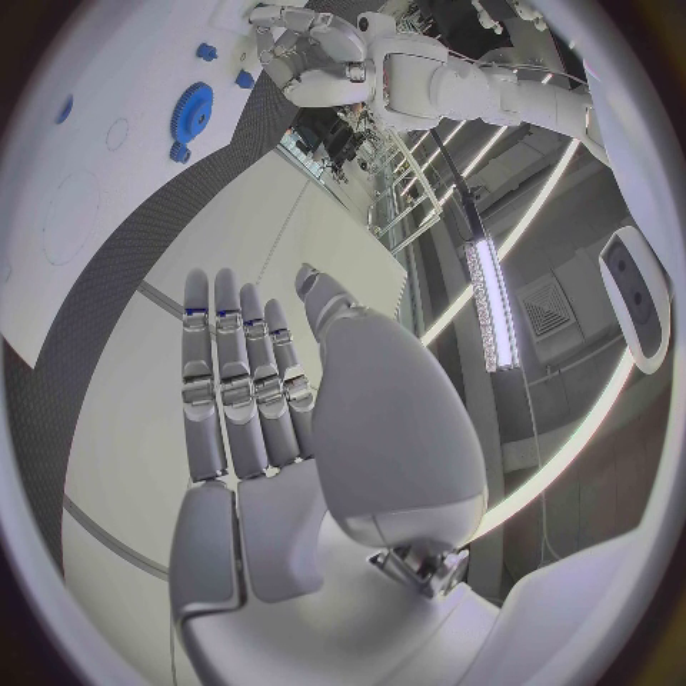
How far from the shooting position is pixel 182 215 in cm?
25.2

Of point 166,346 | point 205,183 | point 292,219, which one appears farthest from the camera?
point 292,219

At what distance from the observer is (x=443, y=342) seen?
106.83 inches

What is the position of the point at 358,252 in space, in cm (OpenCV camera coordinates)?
(14.7, -52.5, 133.1)

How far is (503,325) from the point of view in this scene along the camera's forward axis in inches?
18.80

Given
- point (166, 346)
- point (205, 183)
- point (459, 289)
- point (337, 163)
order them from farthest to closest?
1. point (459, 289)
2. point (337, 163)
3. point (166, 346)
4. point (205, 183)

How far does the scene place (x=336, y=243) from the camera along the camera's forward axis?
1.26 meters

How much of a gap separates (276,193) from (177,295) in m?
0.77

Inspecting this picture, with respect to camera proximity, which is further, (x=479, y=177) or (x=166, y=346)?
(x=479, y=177)

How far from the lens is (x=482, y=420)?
2.07 meters

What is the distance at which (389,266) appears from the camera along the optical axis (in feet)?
4.77

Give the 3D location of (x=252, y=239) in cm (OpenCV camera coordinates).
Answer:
(-50.5, -49.4, 102.3)

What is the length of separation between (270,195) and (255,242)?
278 millimetres

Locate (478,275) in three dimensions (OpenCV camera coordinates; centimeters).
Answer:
(49.0, -19.1, 55.6)

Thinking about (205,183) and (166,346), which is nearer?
(205,183)

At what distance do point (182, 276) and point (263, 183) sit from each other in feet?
2.19

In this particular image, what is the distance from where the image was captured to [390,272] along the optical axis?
1.46m

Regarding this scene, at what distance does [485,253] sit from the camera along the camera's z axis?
1.739 feet

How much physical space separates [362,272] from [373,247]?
0.19 metres

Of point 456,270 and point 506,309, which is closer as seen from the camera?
point 506,309

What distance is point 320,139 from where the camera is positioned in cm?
142.6

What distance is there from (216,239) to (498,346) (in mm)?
1361

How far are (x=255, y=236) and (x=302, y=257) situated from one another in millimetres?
310
